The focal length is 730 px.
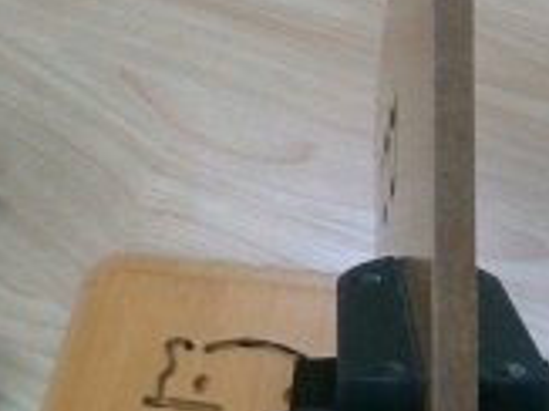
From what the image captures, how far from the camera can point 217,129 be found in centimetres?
28.9

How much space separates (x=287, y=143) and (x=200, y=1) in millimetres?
89

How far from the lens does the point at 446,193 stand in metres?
0.074

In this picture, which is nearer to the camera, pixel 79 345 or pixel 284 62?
pixel 79 345

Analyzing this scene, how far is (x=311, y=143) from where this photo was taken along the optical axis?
10.66 inches

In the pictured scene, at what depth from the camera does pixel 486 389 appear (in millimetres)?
76

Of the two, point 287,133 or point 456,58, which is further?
point 287,133

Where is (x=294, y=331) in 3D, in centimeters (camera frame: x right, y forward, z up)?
(0.7, 23.0, -4.0)

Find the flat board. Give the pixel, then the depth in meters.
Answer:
(146, 378), 0.241 meters

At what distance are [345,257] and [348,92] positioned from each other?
0.220 ft

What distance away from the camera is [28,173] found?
0.313 m

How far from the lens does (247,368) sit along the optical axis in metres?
0.230

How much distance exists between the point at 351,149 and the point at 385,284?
0.156m

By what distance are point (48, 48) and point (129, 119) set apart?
0.215 ft

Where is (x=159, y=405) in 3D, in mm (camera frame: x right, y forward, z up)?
(-36, 235, -64)

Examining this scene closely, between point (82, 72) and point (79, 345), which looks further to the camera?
point (82, 72)

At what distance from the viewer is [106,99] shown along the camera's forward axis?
1.041 feet

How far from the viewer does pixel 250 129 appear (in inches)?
11.16
